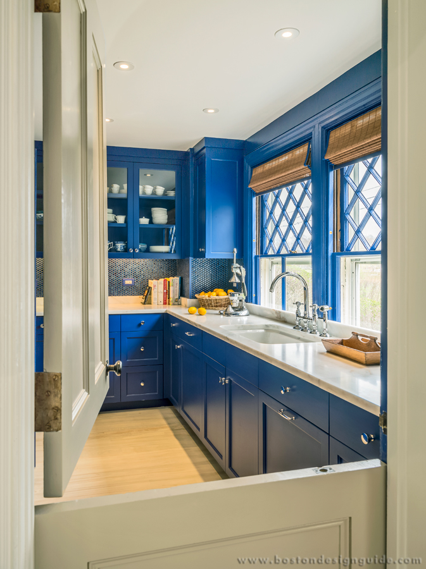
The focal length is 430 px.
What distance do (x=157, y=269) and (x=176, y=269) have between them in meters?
0.22

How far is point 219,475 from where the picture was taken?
2717 mm

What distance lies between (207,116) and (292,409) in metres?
2.52

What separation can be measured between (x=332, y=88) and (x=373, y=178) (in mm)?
668

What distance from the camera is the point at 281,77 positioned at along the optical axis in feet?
8.73

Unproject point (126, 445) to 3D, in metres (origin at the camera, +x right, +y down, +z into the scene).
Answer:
(-0.66, 1.23, 3.24)

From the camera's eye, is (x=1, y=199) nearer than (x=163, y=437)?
Yes

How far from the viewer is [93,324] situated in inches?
43.6

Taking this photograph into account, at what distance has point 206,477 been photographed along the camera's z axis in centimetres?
269

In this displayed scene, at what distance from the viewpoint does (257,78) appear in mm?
2693

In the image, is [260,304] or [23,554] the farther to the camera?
[260,304]

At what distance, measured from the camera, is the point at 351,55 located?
2.34 m

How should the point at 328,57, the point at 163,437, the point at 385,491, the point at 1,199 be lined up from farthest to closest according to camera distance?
the point at 163,437, the point at 328,57, the point at 385,491, the point at 1,199

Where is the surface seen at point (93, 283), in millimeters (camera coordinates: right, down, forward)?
(-315, -3, 1122)

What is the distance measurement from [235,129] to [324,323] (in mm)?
2071

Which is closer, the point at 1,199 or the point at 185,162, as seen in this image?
the point at 1,199

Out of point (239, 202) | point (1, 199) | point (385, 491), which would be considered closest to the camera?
point (1, 199)

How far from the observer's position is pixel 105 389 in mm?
1334

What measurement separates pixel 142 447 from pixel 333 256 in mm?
1974

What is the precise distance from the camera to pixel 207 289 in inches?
178

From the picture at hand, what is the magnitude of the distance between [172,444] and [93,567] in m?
2.63

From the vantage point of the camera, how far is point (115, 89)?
2.90 m

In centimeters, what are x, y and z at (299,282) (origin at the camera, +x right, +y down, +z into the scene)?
(67, -2, 328)
